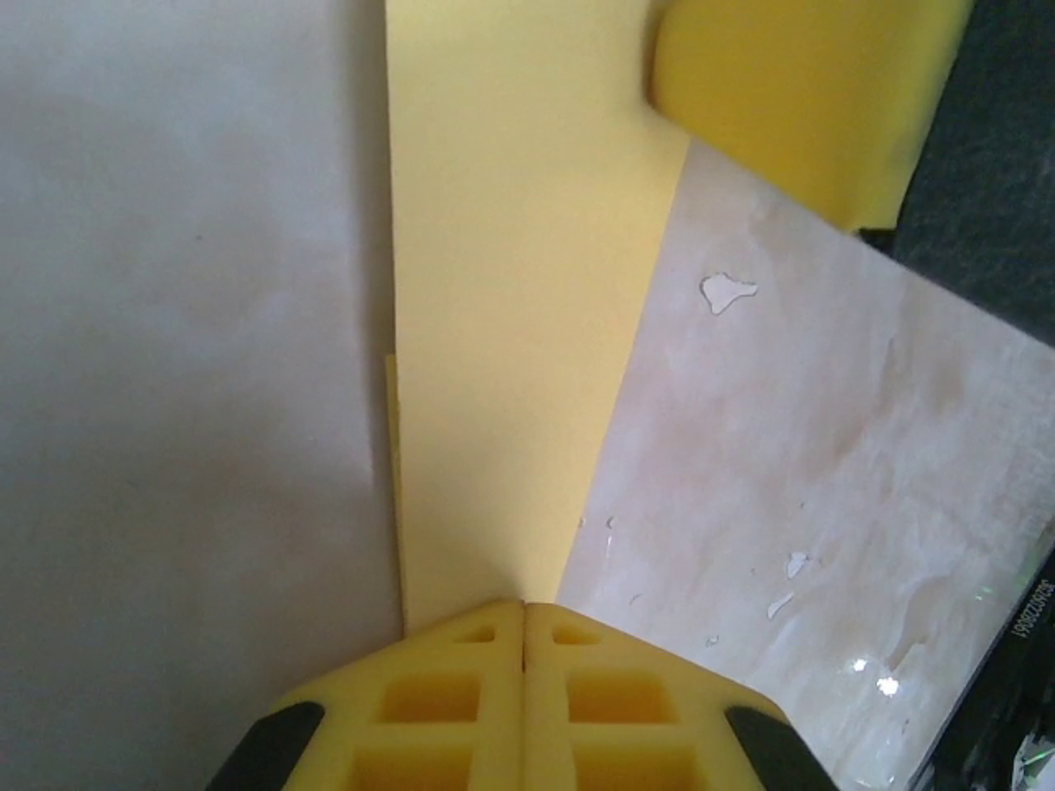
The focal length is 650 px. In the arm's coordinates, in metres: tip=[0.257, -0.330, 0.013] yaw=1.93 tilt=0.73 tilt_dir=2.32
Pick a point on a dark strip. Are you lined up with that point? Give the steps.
Dark strip: pixel (1036, 613)
Where the gripper would land if it went straight down: (511, 630)
Gap right in the image ≈ 0.307 m
Gap up in the image ≈ -0.102 m, after correcting for the viewing angle (in raw pixels, the point is above the landing spot)
Image right, in the arm's axes = (cos(yaw), sin(yaw)) = (cos(1.93), sin(1.93)) = (-0.352, 0.936)
Image up, in the arm's axes = (-sin(yaw), cos(yaw)) = (-0.936, -0.352)
Move = gap right · image right + gap up · image up = 0.307 · (-0.352, 0.936) + (-0.102) · (-0.936, -0.352) = (-0.013, 0.323) m
Target = tip + move = (0.257, -0.330) + (-0.013, 0.323) = (0.244, -0.007) m
Distance to move = √((-0.013)² + 0.323²) = 0.323 m
Lined up (within 0.02 m)? 0.323 ≥ 0.02, so no
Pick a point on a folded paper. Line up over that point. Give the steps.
Folded paper: pixel (511, 330)
Where the gripper would land if it went straight down: (511, 630)
Gap right in the image ≈ -0.001 m
Gap up in the image ≈ 0.044 m
Image right, in the arm's axes = (cos(yaw), sin(yaw)) = (cos(1.93), sin(1.93)) = (-0.352, 0.936)
Image up, in the arm's axes = (-sin(yaw), cos(yaw)) = (-0.936, -0.352)
Move = gap right · image right + gap up · image up = -0.001 · (-0.352, 0.936) + 0.044 · (-0.936, -0.352) = (-0.041, -0.016) m
Target = tip + move = (0.257, -0.330) + (-0.041, -0.016) = (0.216, -0.346) m
Distance to move = √((-0.041)² + (-0.016)²) = 0.044 m
Lined up before the move (within 0.02 m)? 0.044 ≥ 0.02, so no
